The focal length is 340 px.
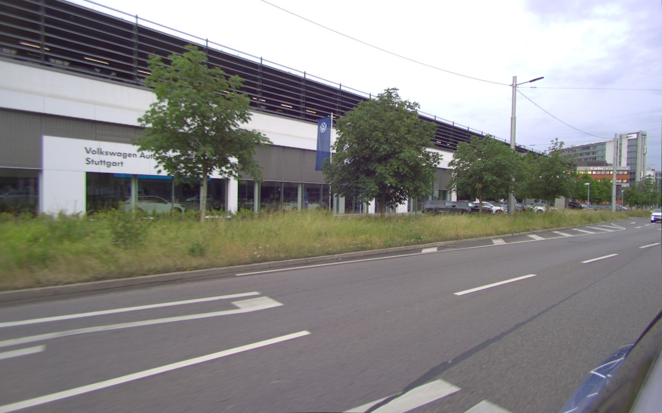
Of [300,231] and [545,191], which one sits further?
[545,191]

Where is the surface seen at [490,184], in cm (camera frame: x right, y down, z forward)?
(1196, -128, 2504)

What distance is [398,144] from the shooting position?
56.4 feet

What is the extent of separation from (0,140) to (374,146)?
1952cm

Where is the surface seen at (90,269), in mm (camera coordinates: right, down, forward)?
(-4392, 1208, 6376)

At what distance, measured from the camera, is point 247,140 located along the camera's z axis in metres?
13.0

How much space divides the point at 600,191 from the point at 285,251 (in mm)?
90498

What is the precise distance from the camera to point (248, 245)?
353 inches

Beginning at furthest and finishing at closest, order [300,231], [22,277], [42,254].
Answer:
[300,231], [42,254], [22,277]

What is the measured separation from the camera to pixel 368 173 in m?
18.8

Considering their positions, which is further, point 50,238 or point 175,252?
point 175,252

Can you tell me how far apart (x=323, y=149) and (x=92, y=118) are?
14.8 m

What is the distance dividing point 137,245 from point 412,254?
24.2ft

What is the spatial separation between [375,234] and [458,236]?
430 centimetres

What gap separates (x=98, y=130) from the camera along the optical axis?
2090 cm

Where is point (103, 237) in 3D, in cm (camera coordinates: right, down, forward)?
(-501, 77, 769)

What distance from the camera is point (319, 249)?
969 centimetres

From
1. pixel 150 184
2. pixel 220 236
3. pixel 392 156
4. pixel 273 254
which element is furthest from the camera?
pixel 150 184

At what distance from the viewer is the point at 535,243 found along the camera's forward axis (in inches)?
539

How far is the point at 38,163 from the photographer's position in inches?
750

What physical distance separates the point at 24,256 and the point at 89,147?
17.0 metres

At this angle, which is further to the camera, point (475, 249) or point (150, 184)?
point (150, 184)

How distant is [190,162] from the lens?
40.3ft
